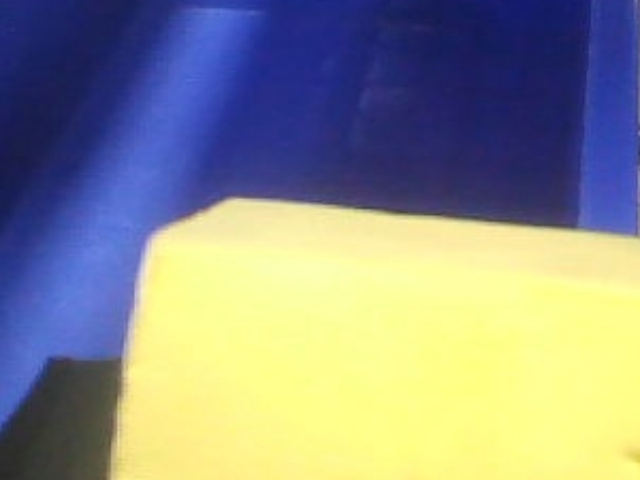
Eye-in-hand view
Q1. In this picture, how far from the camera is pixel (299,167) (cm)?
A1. roughly 58.0 cm

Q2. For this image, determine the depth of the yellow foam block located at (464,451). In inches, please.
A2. roughly 3.1 in

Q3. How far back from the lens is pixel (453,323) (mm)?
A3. roughly 78 mm

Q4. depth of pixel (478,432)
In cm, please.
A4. roughly 7.8 cm

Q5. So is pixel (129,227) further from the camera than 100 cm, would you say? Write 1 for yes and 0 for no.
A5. 0

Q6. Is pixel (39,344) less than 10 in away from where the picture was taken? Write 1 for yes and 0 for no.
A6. 0

